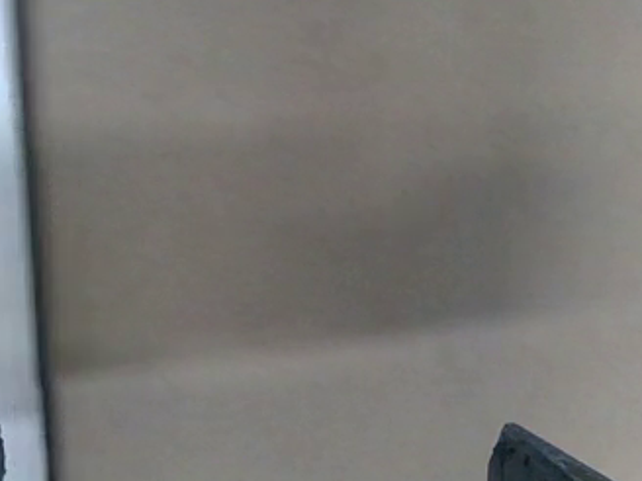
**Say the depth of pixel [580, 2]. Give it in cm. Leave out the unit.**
17.6

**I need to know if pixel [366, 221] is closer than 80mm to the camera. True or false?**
False

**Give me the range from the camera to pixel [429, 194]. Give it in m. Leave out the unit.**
0.181

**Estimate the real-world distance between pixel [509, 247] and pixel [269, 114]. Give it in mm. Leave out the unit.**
61

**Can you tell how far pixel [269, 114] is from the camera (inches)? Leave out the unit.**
6.7

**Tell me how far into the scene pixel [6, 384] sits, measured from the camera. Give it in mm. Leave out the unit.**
173

